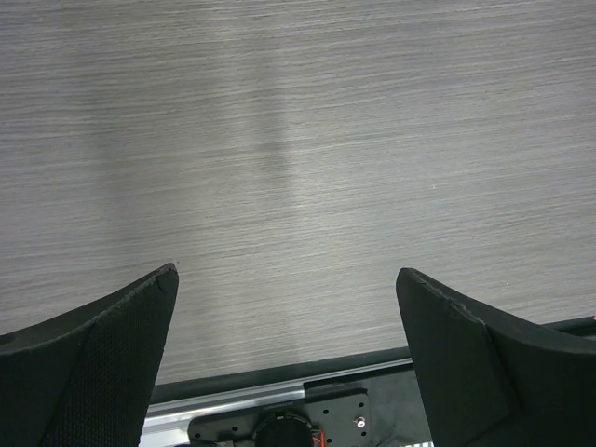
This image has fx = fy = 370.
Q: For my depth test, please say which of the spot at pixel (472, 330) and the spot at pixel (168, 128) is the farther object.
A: The spot at pixel (168, 128)
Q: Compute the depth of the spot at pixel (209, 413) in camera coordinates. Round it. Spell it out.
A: Forty centimetres
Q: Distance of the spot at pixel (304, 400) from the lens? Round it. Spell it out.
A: Forty centimetres
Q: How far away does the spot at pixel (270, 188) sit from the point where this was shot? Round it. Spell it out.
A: Thirty-four centimetres
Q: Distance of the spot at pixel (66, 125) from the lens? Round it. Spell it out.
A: Thirty-one centimetres
